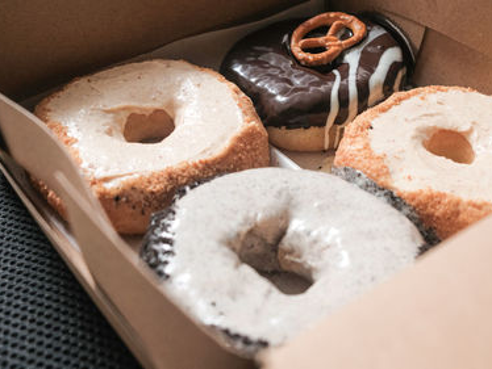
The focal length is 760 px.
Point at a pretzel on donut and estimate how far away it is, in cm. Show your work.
Location: (325, 40)
Opposite edges: (292, 51), (362, 22)
Apparent size = √((362 − 292)² + (51 − 22)²) = 76 px
Actual size ≈ 3.6 cm
Distance = focal length × actual size ÷ apparent size = 760 × 3.6 ÷ 76 = 36.0 cm
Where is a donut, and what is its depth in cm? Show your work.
Location: (275, 250)
Opposite edges: (149, 265), (420, 234)
Apparent size = √((420 − 149)² + (265 − 234)²) = 273 px
Actual size ≈ 9.3 cm
Distance = focal length × actual size ÷ apparent size = 760 × 9.3 ÷ 273 = 25.9 cm
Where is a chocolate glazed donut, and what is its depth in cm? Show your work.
Location: (319, 83)
Opposite edges: (229, 79), (409, 68)
Apparent size = √((409 − 229)² + (79 − 68)²) = 180 px
Actual size ≈ 8.2 cm
Distance = focal length × actual size ÷ apparent size = 760 × 8.2 ÷ 180 = 34.6 cm
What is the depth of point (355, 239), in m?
0.258
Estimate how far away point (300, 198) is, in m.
0.273
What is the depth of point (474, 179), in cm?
29.3
